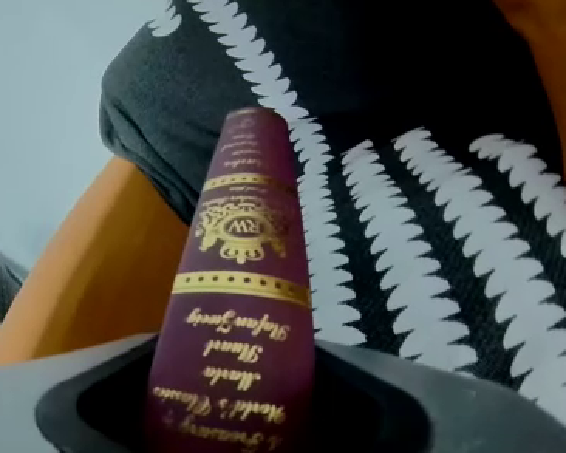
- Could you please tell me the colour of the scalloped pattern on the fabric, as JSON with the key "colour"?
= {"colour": "white"}
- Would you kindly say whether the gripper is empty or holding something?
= The gripper is holding something.
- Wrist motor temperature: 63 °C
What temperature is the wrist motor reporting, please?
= 63 °C
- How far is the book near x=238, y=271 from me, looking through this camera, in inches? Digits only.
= 3.4
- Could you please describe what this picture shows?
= A dark red book with gold lettering on its spine is held between the gripper's jaws, in front of patterned fabric and orange-brown shapes.
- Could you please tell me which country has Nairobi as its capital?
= Kenya
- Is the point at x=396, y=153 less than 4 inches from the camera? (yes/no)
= No
